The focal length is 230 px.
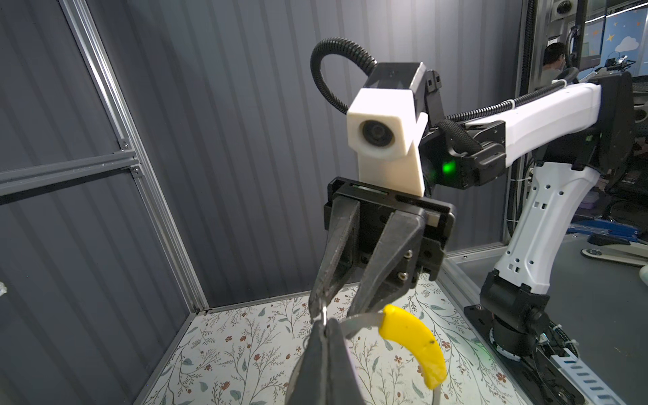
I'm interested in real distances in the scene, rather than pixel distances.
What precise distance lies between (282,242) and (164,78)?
49.3 centimetres

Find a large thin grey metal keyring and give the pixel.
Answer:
(363, 319)

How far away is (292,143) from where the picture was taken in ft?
1.985

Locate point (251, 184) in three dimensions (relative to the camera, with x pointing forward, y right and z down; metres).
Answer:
(0.636, -0.204, -0.048)

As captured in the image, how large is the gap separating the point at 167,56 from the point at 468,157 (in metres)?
0.661

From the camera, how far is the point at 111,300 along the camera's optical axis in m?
0.483

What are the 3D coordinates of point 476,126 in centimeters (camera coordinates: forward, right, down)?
(26.3, 17.7, -8.3)

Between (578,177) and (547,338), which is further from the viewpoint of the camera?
(547,338)

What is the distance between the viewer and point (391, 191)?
181 millimetres

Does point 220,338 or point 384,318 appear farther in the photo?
point 220,338

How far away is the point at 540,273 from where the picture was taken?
14.28 inches

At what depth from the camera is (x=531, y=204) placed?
0.376m

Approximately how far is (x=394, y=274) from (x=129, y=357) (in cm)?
64.8

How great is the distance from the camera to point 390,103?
4.79 inches

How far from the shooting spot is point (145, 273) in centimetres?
57.8

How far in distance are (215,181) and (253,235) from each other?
0.181 meters

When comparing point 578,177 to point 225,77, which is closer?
point 578,177

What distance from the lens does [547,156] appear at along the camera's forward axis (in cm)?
35.9
